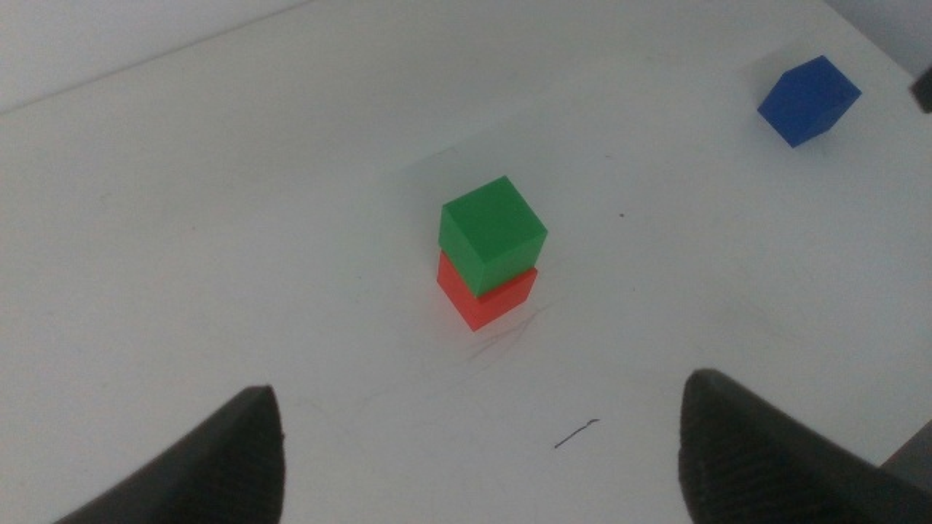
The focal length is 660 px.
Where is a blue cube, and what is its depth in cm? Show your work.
Pixel: (813, 93)
Endpoints: (782, 75), (832, 125)
Size in pixels = sqrt((832 - 782)^2 + (125 - 75)^2) = 71 px
Real size ≈ 6.3 cm
Distance from the camera = focal length * real size / size in pixels = 660 * 6.3 / 71 = 58.6 cm
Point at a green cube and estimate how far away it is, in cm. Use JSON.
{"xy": [492, 232], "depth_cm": 40.9}
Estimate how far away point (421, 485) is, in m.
0.438
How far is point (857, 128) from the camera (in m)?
0.616
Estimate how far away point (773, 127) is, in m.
0.611
